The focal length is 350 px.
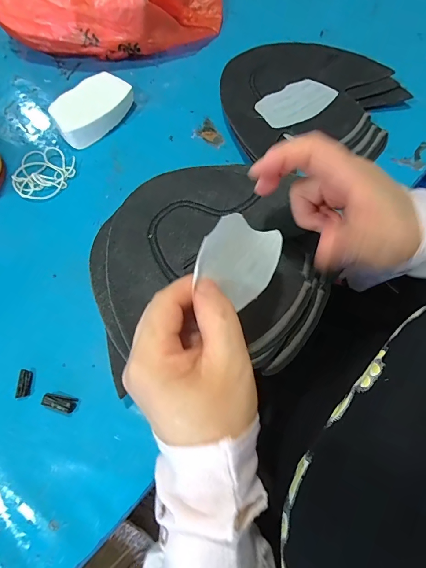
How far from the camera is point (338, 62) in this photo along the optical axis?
1.388ft

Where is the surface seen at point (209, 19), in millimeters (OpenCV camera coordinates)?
(-5, -362, 478)

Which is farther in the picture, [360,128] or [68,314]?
[360,128]

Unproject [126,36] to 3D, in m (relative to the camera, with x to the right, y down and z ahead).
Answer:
(-0.105, -0.300, 0.423)

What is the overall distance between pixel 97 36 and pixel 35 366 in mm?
387

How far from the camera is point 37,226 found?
0.371 m

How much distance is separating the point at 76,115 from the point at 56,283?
7.58 inches

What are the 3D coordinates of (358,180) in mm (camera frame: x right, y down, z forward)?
(93, -65, 221)

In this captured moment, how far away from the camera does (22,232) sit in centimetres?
36.8

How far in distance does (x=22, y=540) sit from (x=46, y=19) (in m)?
0.528

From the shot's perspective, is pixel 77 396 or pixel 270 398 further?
pixel 270 398

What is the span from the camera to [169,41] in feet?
1.475

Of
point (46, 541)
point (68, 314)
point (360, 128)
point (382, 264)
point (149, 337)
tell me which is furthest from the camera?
point (360, 128)

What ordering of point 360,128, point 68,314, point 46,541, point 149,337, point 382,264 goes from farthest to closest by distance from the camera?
point 360,128, point 68,314, point 46,541, point 382,264, point 149,337

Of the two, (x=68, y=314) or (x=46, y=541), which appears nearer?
(x=46, y=541)

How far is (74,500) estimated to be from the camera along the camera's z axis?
0.932 ft

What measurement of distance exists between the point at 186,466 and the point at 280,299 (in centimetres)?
16.6

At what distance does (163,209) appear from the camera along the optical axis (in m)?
0.324

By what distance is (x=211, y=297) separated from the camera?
200 millimetres

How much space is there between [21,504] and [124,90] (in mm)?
432

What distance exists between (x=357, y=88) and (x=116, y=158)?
0.967 ft

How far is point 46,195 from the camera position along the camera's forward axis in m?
0.384

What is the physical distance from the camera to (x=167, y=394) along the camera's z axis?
0.180m
